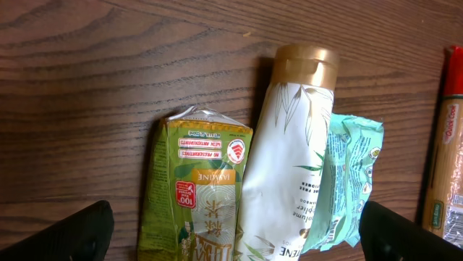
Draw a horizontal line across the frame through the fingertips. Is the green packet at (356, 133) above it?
Yes.
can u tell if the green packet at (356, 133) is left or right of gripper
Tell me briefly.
Relative to the gripper, the green packet at (356, 133) is on the right.
